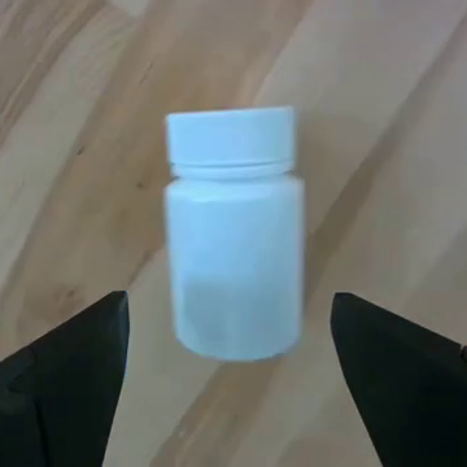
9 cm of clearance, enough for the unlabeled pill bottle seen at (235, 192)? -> Yep
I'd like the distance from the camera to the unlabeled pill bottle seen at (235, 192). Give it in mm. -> 107 mm
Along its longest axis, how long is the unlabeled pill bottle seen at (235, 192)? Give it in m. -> 0.068 m
